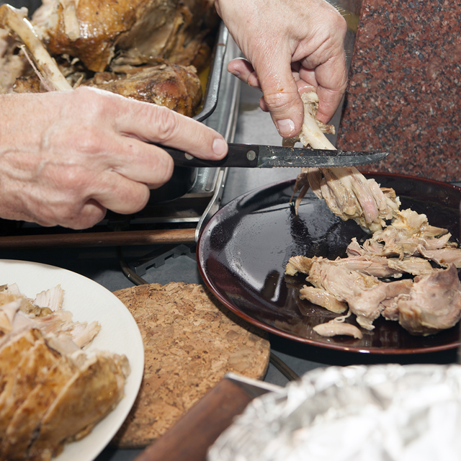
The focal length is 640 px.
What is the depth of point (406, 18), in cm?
65.7
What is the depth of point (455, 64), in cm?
67.6
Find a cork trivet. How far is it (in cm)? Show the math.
Position in the image: (184, 354)
Edge pixels: (129, 447), (215, 299)
Size in pixels = √((215 - 129)² + (447 - 299)²) = 171 px
True size ≈ 13.3 cm
Distance from the camera = focal length · true size / size in pixels = 640 · 13.3 / 171 = 49.8 cm
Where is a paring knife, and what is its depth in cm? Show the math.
Position in the image: (276, 158)
Edge pixels: (162, 147), (385, 155)
Size in pixels = √((385 - 162)² + (155 - 147)²) = 223 px
True size ≈ 18.3 cm
Distance from the camera = focal length · true size / size in pixels = 640 · 18.3 / 223 = 52.5 cm
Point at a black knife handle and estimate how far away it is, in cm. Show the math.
Position in the image: (230, 160)
Edge pixels: (158, 146), (258, 154)
Size in pixels = √((258 - 158)² + (154 - 146)²) = 100 px
True size ≈ 8.1 cm
Distance from the camera = focal length · true size / size in pixels = 640 · 8.1 / 100 = 51.8 cm
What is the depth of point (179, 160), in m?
0.502
